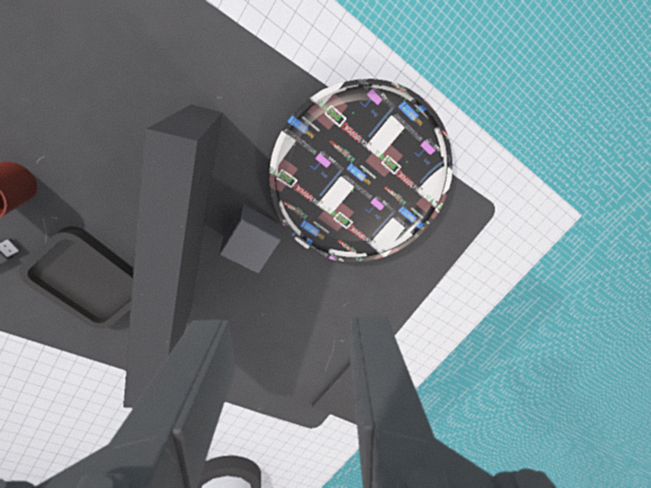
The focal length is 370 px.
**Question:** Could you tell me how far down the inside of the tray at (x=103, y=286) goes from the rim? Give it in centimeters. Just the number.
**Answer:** 0.8

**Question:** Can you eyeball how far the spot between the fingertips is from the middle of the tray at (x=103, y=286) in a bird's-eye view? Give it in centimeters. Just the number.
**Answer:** 20.6

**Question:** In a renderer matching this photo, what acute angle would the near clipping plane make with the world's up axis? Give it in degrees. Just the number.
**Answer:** 63

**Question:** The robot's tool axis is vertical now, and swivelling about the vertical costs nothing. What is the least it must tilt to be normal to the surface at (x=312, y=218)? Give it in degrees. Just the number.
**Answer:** 0

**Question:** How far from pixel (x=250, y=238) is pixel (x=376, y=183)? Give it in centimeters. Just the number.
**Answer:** 12.5

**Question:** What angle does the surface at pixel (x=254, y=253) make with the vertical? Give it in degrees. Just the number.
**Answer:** 90

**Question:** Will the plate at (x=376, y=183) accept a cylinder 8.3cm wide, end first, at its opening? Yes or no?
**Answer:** Yes.

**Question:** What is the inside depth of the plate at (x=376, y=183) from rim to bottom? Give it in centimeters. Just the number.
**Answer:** 1.2

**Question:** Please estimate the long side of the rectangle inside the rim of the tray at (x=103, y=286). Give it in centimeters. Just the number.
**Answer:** 7.7

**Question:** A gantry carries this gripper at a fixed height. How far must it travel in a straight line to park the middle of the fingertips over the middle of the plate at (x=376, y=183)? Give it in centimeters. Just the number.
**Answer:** 8.0

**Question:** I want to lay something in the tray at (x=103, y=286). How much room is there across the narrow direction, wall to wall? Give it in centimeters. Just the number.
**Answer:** 5.6

